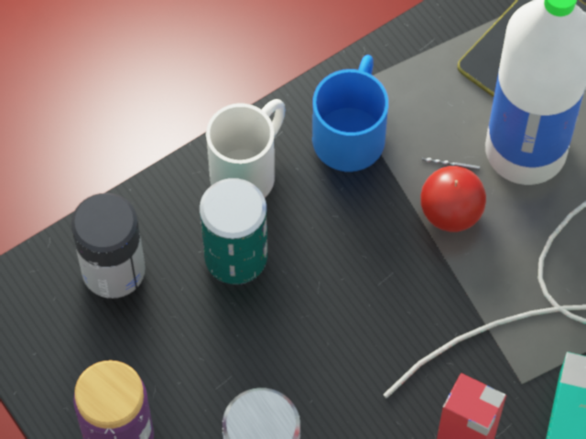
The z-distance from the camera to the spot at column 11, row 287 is 209 cm.
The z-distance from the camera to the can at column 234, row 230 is 198 cm.
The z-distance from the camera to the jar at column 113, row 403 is 189 cm.
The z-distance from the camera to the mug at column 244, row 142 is 214 cm.
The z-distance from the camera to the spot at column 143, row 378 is 204 cm.
